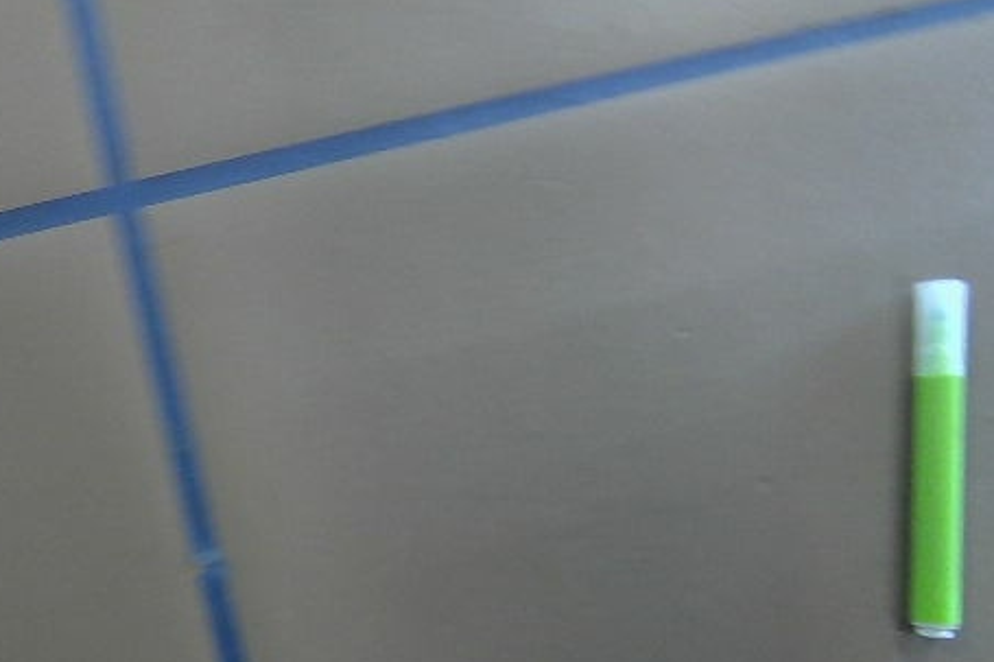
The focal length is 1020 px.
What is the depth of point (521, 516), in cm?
37.6
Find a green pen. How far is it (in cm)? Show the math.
Pixel: (938, 457)
Opposite edges: (934, 637), (942, 281)
Apparent span = √((942 - 934)² + (637 - 281)²) = 356 px
Real span ≈ 13.5 cm
Depth = focal length × real span / apparent span = 1020 × 13.5 / 356 = 38.7 cm
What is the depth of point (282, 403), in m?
0.37
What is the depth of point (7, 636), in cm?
36.3
